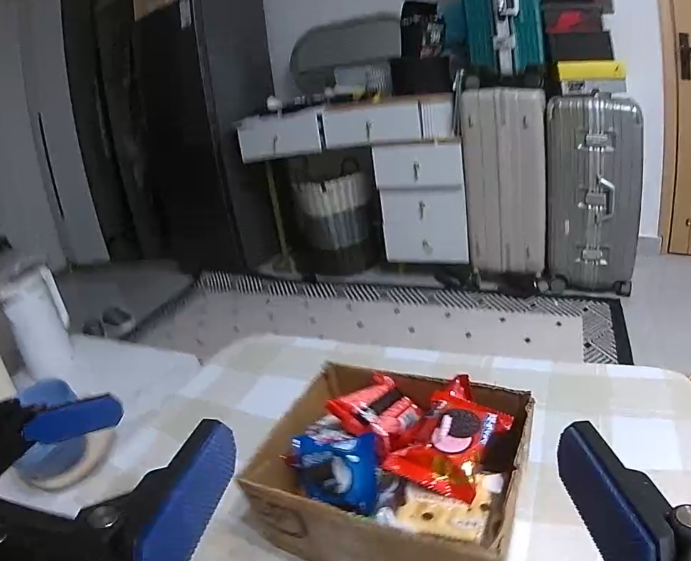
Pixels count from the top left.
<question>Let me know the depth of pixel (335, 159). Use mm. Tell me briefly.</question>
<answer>Along the camera's viewing axis, pixel (335, 159) is 2167mm out.</answer>
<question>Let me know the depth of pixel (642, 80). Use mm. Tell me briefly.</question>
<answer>Along the camera's viewing axis, pixel (642, 80) is 1636mm out.</answer>
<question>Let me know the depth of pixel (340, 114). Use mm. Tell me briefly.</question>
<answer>Along the camera's viewing axis, pixel (340, 114) is 1818mm out.</answer>
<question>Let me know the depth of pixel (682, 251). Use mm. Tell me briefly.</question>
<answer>Along the camera's viewing axis, pixel (682, 251) is 1883mm out.</answer>
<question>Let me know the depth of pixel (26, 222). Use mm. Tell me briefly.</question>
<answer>Along the camera's viewing axis, pixel (26, 222) is 3027mm out.</answer>
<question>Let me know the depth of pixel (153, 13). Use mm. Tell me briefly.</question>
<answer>Along the camera's viewing axis, pixel (153, 13) is 1994mm out.</answer>
